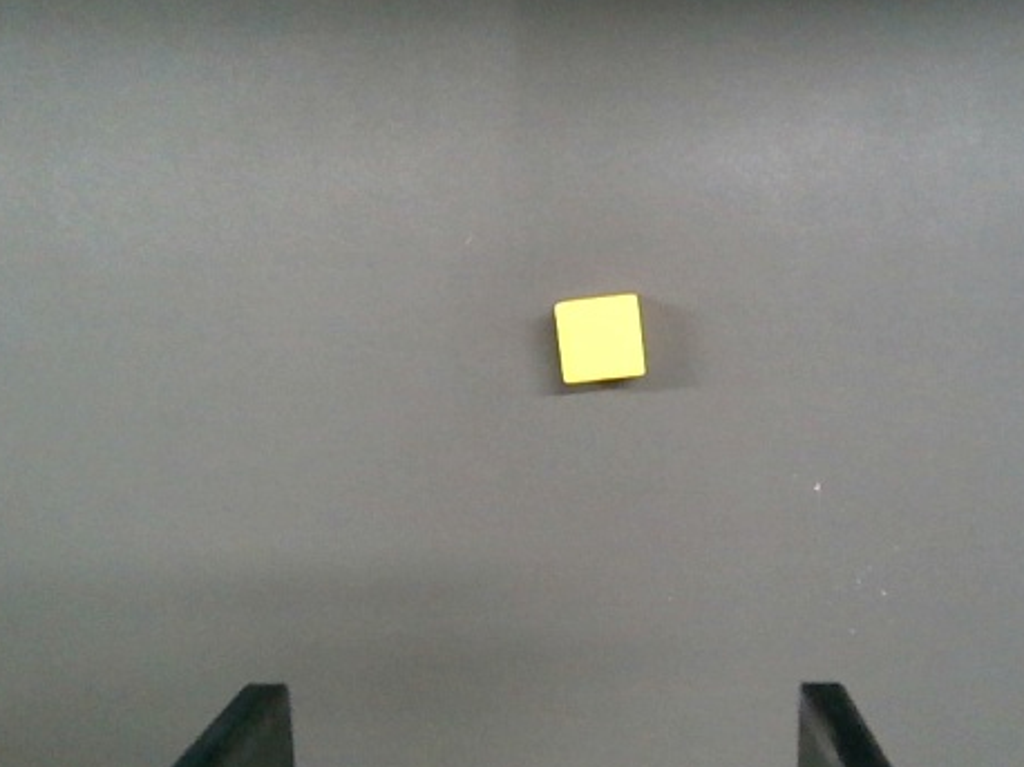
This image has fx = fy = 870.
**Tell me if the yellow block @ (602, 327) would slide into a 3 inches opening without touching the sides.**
yes

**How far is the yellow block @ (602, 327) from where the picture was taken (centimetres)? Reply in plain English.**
The depth of the yellow block @ (602, 327) is 53.1 centimetres.

